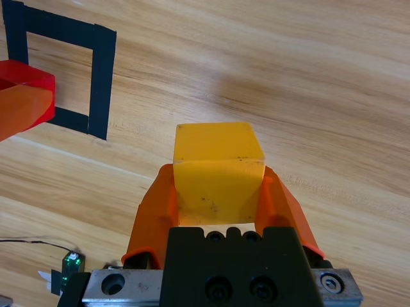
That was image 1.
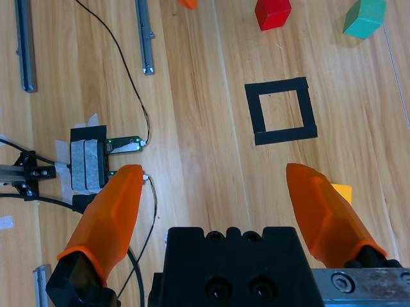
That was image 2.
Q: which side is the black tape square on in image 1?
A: Left.
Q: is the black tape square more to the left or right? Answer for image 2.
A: Right.
